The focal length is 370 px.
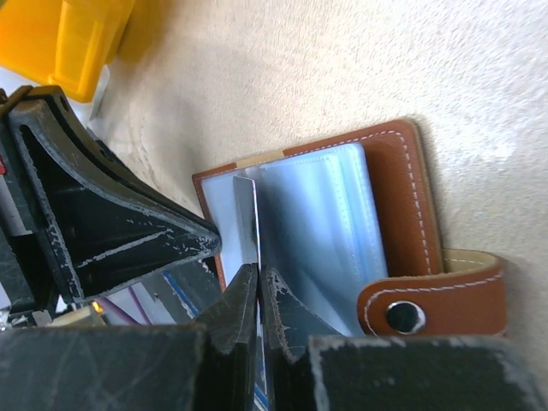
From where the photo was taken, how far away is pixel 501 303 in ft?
0.308

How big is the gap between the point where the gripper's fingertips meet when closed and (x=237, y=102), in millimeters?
83

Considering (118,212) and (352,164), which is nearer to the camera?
(352,164)

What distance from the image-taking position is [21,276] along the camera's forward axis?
0.160m

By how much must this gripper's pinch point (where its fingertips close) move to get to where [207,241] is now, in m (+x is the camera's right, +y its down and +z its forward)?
(-0.033, -0.007, 0.067)

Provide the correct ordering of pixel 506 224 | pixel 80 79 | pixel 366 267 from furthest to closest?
pixel 80 79 → pixel 366 267 → pixel 506 224

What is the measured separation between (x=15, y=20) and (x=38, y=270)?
0.195m

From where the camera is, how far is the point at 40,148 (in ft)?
0.508

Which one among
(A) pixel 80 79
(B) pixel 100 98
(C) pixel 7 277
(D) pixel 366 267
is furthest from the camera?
(B) pixel 100 98

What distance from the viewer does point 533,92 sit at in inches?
3.33

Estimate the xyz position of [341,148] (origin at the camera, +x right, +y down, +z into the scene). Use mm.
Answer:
(21, -18, 119)

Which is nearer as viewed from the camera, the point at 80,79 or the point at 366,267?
the point at 366,267

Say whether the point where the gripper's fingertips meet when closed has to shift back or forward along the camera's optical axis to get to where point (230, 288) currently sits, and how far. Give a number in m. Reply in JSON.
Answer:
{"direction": "back", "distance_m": 0.036}

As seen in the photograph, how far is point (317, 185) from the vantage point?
13.2cm

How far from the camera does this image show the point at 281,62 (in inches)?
5.73

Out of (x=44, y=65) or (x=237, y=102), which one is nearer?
(x=237, y=102)

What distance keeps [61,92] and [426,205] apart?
0.176m

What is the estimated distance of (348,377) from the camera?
3.0cm

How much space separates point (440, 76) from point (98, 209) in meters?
0.159

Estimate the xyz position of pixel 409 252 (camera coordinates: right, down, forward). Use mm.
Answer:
(42, 14, 116)

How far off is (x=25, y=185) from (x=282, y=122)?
0.109 m

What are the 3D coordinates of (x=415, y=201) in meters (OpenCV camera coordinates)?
(0.041, -0.001, 0.110)

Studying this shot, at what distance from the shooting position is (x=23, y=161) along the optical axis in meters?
0.149

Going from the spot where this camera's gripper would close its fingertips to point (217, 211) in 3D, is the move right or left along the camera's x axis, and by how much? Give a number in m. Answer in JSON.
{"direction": "left", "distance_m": 0.027}

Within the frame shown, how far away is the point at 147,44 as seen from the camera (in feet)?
0.768

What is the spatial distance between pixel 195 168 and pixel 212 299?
98 millimetres
